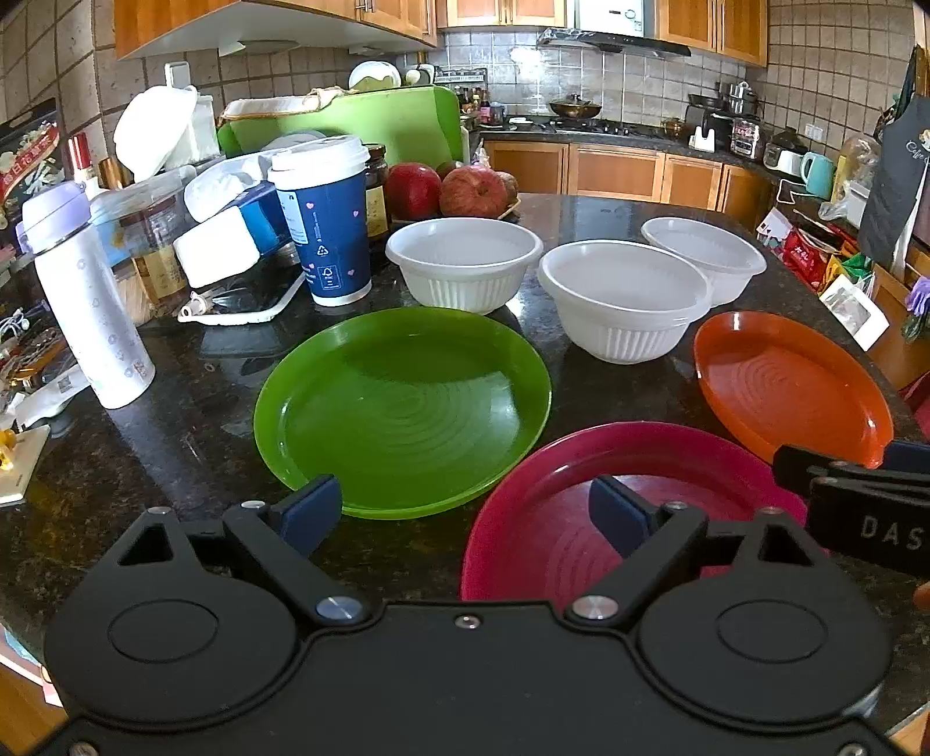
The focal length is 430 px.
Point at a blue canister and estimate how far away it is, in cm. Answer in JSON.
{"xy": [318, 177], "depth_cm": 30.1}
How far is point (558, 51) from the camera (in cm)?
221.9
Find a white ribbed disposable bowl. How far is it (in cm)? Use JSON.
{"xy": [463, 274], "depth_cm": 30.0}
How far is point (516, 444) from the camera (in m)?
0.24
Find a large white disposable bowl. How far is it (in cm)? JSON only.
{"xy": [625, 284], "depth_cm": 33.2}
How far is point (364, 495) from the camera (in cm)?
22.2
